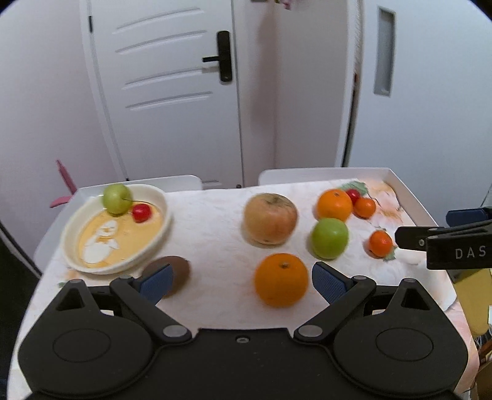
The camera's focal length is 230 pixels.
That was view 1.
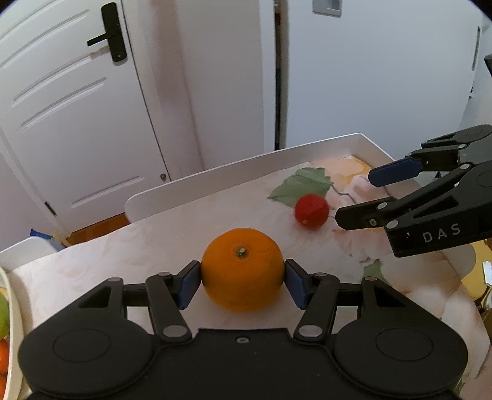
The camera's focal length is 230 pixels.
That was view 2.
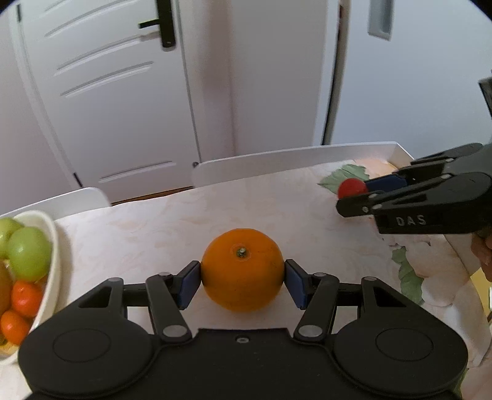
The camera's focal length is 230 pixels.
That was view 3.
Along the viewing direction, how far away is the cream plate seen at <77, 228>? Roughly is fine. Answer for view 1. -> About 34 cm.
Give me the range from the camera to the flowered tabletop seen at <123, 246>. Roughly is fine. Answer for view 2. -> About 20 cm.
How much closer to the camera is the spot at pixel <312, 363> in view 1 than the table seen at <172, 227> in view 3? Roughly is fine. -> 18 cm.
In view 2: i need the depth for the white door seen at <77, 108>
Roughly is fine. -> About 74 cm.
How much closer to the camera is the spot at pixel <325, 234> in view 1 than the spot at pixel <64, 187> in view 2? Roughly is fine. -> 69 cm.
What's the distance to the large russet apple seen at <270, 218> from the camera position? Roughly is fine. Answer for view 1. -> About 28 cm.
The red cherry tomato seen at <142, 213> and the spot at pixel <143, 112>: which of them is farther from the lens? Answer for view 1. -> The spot at pixel <143, 112>.
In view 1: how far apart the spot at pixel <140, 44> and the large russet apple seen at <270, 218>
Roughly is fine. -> About 120 cm.
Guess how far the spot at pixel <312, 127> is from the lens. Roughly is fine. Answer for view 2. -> About 31 cm.
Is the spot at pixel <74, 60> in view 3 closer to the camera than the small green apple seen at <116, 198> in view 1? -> No.
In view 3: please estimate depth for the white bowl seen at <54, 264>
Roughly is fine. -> About 15 cm.
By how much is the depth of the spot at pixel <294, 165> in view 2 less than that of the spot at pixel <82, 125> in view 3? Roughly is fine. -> 66 cm.
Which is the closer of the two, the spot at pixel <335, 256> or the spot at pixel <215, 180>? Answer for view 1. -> The spot at pixel <335, 256>.
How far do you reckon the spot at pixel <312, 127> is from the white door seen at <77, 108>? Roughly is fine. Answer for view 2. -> About 101 cm.
